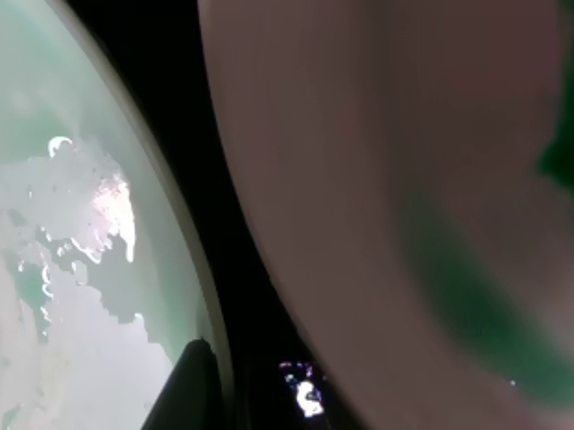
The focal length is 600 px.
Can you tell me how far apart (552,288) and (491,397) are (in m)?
0.018

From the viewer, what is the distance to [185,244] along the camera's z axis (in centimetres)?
9.6

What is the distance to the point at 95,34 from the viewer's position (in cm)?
8.5

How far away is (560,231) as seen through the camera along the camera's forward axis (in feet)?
0.283

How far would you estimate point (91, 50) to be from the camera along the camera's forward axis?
8.7 centimetres

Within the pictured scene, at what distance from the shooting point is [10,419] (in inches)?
4.63

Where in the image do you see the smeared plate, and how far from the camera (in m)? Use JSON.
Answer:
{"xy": [406, 117], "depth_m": 0.081}

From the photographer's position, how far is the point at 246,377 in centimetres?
7.9

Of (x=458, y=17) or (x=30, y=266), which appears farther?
(x=30, y=266)

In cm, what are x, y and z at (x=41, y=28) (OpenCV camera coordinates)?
(-3.8, -2.9, 8.6)

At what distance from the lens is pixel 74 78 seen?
89 mm

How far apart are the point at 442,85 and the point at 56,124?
0.059m

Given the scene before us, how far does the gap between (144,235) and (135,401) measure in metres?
0.034

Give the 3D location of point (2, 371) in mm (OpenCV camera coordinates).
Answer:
(-55, 31, 113)

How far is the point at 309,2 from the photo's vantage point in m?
0.074

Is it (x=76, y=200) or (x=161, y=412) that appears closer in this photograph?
(x=161, y=412)
